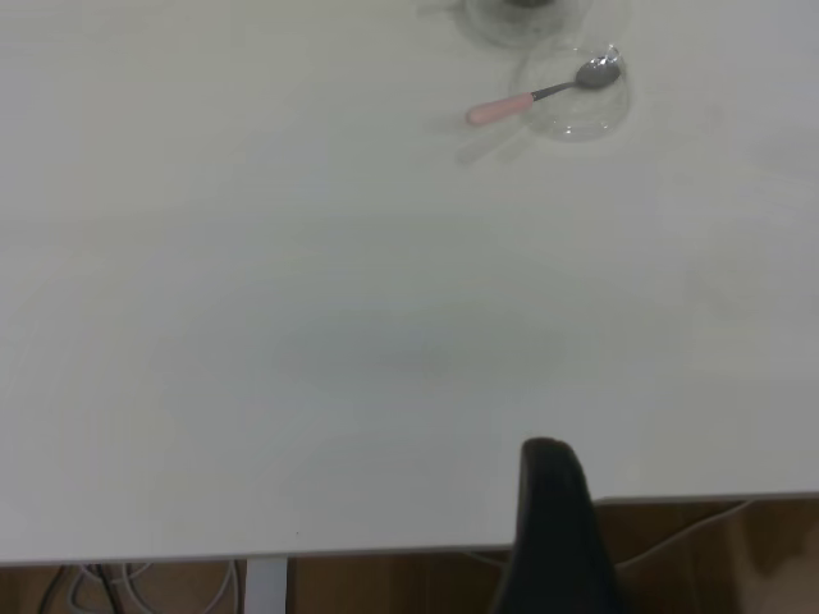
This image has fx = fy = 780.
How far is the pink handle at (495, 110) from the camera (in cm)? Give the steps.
True span ~ 5.1 cm
Endpoints: (468, 118), (533, 100)
Apparent span = sqrt((533 - 468)**2 + (118 - 100)**2) = 67 px
Depth = focal length * true span / apparent span = 780 * 5.1 / 67 = 59.4 cm
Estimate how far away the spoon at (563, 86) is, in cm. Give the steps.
True span ~ 12.4 cm
Endpoints: (472, 124), (618, 65)
Apparent span = sqrt((618 - 472)**2 + (124 - 65)**2) = 157 px
Depth = focal length * true span / apparent span = 780 * 12.4 / 157 = 61.6 cm
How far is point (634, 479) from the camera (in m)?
0.467
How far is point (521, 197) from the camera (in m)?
0.547
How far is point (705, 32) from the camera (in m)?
0.611
